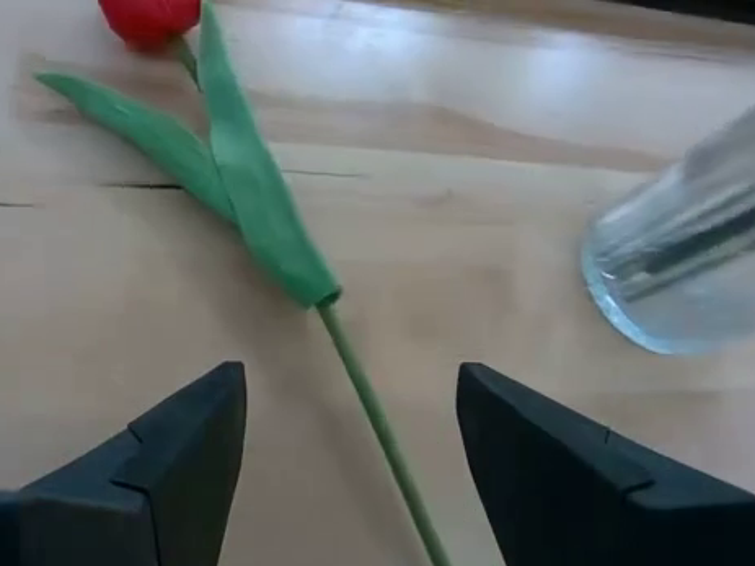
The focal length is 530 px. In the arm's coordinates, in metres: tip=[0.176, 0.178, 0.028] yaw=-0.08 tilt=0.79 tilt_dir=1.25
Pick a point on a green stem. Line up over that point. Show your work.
Green stem: at (359, 377)
Going straight down, the gripper lands at: (310, 427)
Gap right in the picture ~ 0.013 m
Gap up in the picture ~ 0.013 m
Picture right, in the arm's axes = (cos(yaw), sin(yaw)) = (cos(-0.08), sin(-0.08)) = (0.997, -0.080)
Picture up, in the arm's axes = (-sin(yaw), cos(yaw)) = (0.080, 0.997)
Move = gap right * picture right + gap up * picture up = 0.013 * (0.997, -0.080) + 0.013 * (0.080, 0.997) = (0.014, 0.012) m
New position = tip + move = (0.176, 0.178) + (0.014, 0.012) = (0.190, 0.190) m
Length of the move = sqrt(0.014**2 + 0.012**2) = 0.018 m
Already lined up (within 0.02 m)? 0.018 < 0.02, so yes
